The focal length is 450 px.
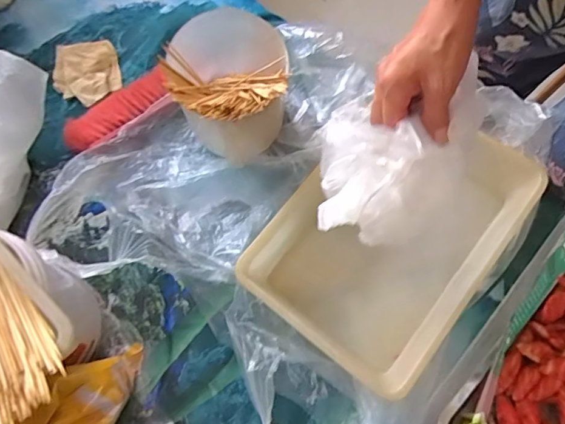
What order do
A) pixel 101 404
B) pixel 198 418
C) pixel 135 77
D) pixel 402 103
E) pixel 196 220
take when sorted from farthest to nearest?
pixel 135 77 → pixel 196 220 → pixel 198 418 → pixel 101 404 → pixel 402 103

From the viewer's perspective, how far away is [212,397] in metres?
0.628

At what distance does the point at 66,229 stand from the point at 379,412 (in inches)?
21.23

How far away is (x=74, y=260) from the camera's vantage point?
68.3 cm

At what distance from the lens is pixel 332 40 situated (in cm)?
71.5

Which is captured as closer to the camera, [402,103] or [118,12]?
[402,103]

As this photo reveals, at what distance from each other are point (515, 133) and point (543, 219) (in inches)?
5.43

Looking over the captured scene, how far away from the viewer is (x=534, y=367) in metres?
0.565

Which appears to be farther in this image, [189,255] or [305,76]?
[305,76]

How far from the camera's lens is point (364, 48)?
0.709 meters

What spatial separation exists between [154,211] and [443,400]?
495mm

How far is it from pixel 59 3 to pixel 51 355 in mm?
767

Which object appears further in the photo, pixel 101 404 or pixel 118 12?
pixel 118 12

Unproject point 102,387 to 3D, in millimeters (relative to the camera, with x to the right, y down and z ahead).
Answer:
(-222, 216, 566)

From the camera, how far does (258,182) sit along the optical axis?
0.733 m

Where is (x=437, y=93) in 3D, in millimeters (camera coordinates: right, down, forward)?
(133, -101, 383)

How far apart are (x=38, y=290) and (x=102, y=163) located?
302mm

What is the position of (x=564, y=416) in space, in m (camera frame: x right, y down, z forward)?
(0.354, 0.256, 0.557)

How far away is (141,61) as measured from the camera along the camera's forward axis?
2.707 ft

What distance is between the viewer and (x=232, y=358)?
0.644 m

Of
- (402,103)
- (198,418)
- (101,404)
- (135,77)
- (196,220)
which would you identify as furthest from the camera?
(135,77)

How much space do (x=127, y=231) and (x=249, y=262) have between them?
0.615ft

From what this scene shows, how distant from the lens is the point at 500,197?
729 millimetres
